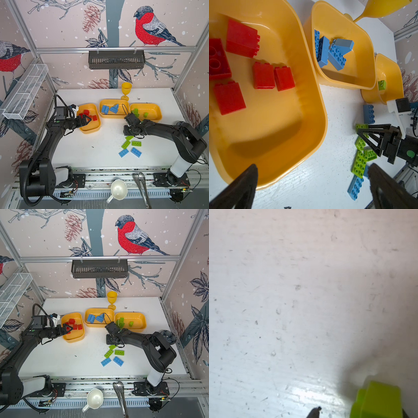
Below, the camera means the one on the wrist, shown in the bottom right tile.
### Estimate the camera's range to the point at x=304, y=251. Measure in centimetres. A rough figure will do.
12 centimetres.

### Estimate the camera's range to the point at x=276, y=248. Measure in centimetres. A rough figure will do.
13 centimetres.

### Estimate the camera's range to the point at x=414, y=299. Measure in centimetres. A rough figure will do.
9 centimetres.

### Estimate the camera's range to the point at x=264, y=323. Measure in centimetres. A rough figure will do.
13 centimetres.

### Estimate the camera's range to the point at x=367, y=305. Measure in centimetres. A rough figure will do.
10 centimetres.

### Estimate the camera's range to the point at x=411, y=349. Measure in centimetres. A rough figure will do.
9 centimetres.

